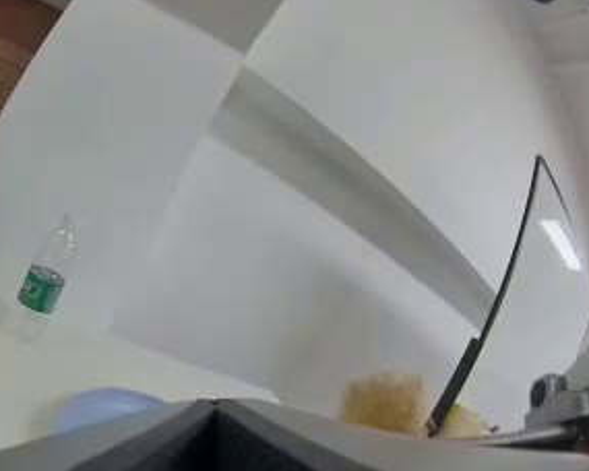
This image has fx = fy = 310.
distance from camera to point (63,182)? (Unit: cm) 49.6 centimetres from the camera.
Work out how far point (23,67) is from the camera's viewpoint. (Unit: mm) Point (23,67) sits about 546 millimetres away.
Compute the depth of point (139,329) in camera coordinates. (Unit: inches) That's 30.4 inches.
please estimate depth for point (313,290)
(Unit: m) Roughly 1.079 metres from the viewpoint.
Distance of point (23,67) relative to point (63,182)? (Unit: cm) Roughly 41.1 centimetres.
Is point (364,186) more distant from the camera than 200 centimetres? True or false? False
